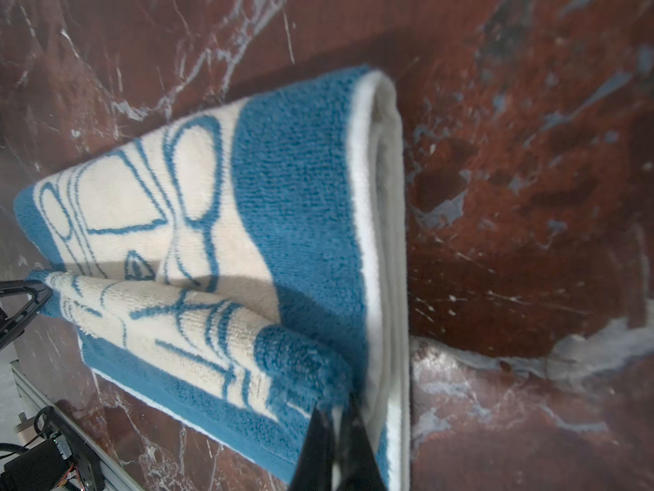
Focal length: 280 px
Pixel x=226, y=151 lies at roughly 0.114 meters from the camera.
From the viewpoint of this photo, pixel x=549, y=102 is 0.079 meters away.
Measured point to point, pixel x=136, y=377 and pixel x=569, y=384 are 0.293 meters apart.
